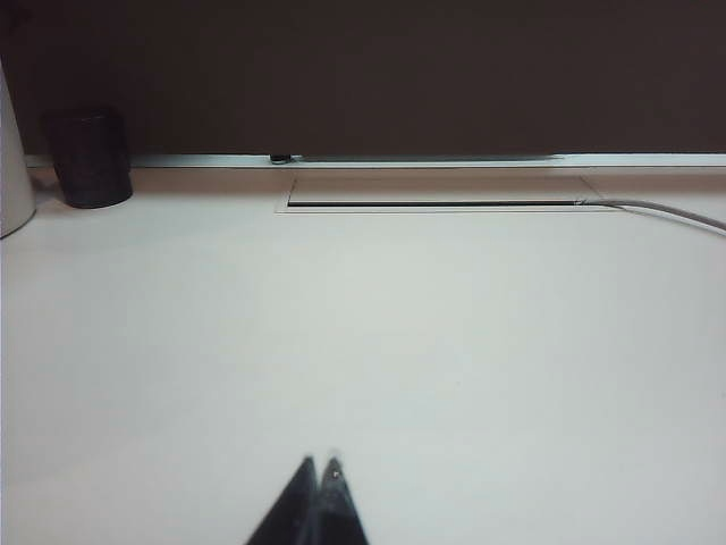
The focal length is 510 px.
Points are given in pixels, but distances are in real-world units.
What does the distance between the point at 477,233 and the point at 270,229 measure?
21.5cm

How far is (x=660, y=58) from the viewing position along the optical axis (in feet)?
2.004

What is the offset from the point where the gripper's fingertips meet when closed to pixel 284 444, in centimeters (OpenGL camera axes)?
(-3.9, -5.6, -18.9)

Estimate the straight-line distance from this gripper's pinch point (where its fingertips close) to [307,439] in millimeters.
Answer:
202

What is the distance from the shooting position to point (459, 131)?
0.659 m

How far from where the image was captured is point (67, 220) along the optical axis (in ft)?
1.709

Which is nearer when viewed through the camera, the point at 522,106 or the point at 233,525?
the point at 233,525

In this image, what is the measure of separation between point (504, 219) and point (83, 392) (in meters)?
0.434

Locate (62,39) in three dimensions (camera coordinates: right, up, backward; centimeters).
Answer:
(-35.2, 26.7, -58.6)

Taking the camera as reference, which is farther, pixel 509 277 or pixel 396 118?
pixel 396 118

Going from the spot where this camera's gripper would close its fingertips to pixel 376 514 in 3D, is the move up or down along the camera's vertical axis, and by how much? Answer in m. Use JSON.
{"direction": "down", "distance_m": 0.078}

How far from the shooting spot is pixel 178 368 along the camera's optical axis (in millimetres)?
334

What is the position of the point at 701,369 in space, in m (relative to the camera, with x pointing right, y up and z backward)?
(0.230, -0.067, -0.362)

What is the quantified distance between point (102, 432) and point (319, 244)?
0.873 ft

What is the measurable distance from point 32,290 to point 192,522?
0.878 ft

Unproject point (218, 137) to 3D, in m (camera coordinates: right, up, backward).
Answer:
(-0.196, 0.173, -0.658)

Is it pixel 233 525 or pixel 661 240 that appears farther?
pixel 661 240

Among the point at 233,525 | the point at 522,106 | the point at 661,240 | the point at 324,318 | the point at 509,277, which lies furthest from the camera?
the point at 522,106

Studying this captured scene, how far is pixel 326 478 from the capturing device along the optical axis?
10.50 inches

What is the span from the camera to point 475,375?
34.4cm

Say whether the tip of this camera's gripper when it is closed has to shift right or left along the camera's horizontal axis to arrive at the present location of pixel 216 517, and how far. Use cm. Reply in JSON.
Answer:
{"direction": "left", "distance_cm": 6.4}

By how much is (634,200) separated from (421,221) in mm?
277

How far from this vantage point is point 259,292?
42.2 cm

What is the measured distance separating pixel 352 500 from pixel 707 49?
0.652 meters

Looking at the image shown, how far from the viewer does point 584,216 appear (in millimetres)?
591

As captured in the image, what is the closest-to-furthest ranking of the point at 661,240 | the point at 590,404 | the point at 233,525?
1. the point at 233,525
2. the point at 590,404
3. the point at 661,240

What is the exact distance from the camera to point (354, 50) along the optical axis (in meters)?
0.601
